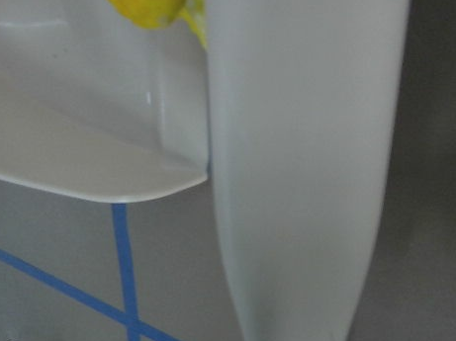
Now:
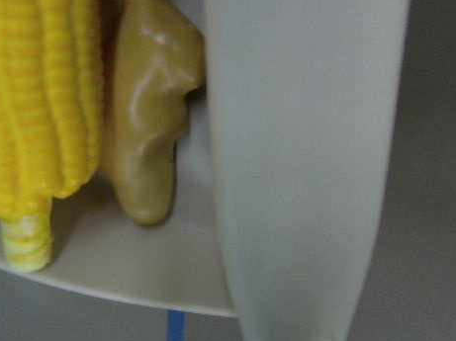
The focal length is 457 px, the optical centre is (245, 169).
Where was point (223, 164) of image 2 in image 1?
moved
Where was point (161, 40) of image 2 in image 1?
out of view
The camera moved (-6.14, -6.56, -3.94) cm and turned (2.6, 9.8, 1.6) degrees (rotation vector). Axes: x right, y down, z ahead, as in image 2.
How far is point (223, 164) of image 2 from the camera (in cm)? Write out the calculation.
In image 1: it moved, so can't triangulate
Depth: about 11.0 cm
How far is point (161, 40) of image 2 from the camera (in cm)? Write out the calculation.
In image 1: out of view, so can't triangulate
Depth: about 14.1 cm
